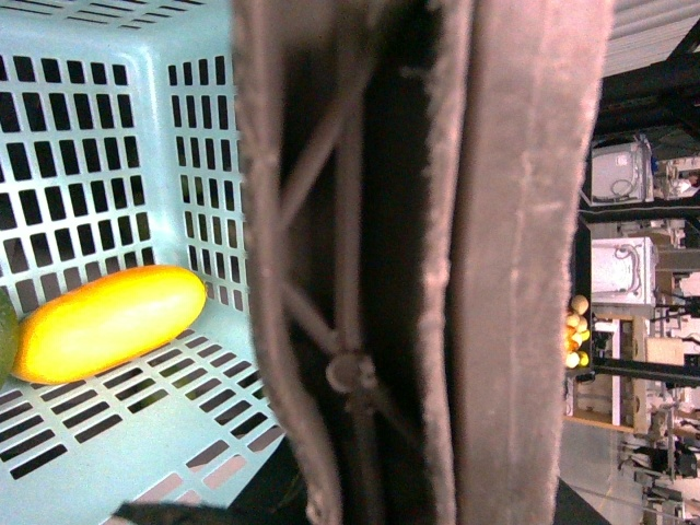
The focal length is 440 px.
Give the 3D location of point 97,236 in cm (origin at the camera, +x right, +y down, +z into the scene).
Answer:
(-17.5, -2.2, 30.2)

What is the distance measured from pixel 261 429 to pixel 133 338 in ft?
0.346

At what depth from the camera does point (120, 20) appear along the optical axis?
253 millimetres

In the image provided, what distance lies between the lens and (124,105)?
0.291m

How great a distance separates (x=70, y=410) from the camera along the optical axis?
253mm

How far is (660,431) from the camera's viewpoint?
7.2 cm

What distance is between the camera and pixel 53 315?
0.854ft

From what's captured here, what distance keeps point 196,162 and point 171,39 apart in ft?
0.253

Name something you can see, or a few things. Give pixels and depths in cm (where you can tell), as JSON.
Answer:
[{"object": "mango", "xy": [109, 324], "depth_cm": 27.1}, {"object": "brown-grey handle", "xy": [438, 263]}]

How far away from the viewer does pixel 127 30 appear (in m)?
0.266

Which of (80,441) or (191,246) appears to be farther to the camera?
(191,246)

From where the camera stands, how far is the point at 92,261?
0.992ft

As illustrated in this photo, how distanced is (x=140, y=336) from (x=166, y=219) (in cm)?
9.2

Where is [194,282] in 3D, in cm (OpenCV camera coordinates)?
(-11.0, 1.0, 30.9)

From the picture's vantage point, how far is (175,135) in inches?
12.07

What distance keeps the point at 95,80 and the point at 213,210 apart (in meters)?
0.108
